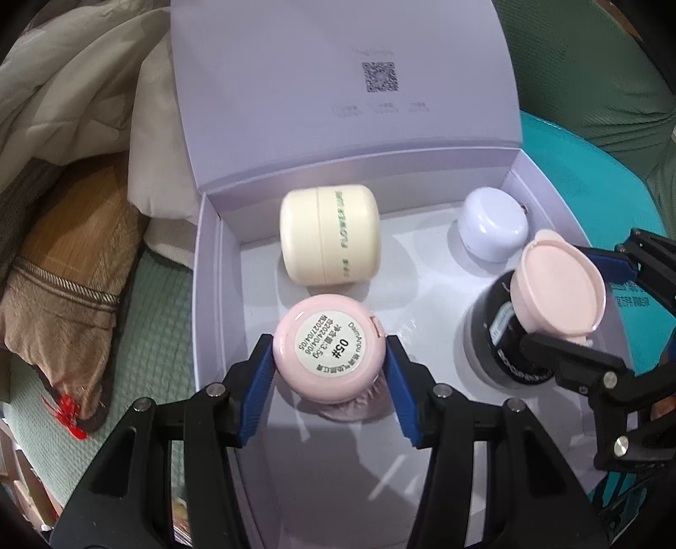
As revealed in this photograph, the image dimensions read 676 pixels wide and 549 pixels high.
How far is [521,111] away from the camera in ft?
0.855

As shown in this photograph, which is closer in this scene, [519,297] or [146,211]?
[519,297]

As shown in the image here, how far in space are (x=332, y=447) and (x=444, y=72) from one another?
0.715 ft

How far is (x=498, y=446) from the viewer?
0.162 ft

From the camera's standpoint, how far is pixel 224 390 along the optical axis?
0.071 meters

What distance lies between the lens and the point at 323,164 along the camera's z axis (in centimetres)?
12.8

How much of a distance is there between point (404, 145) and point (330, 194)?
0.054 meters

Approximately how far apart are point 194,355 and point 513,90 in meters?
0.240

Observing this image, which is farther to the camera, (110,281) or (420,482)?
(110,281)

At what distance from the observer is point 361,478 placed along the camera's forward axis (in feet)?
0.341

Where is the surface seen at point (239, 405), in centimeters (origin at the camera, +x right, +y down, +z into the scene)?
(-2.7, 4.0, 6.7)

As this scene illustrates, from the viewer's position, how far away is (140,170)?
4.92 inches

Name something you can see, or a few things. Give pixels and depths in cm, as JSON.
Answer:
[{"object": "small pink jar", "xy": [328, 343], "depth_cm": 9.7}, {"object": "lilac box", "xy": [207, 296], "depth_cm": 10.7}]

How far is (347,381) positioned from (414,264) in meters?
0.092

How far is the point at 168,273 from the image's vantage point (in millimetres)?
172

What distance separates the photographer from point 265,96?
0.107 metres

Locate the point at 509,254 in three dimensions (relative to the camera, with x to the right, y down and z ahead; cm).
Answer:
(11.5, -1.1, 13.7)

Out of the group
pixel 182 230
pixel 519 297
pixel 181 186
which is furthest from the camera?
pixel 182 230
